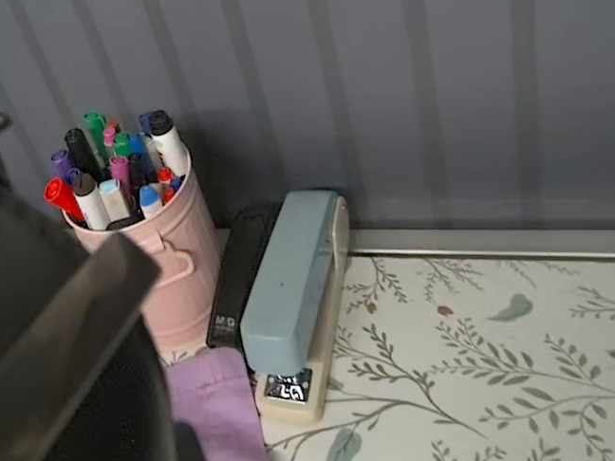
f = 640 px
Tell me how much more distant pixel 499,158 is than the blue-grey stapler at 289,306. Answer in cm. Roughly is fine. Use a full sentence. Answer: In this image, pixel 499,158 is behind the blue-grey stapler at 289,306 by roughly 8cm.
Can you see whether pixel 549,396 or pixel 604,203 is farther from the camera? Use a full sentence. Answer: Measured from the camera, the farther of pixel 549,396 and pixel 604,203 is pixel 604,203.
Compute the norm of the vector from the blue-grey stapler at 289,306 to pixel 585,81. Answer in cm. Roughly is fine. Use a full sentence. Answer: In the real scene, the blue-grey stapler at 289,306 and pixel 585,81 are separated by 22cm, point to point.
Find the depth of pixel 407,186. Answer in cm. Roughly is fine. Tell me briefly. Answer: The z-distance from the camera to pixel 407,186 is 50cm.
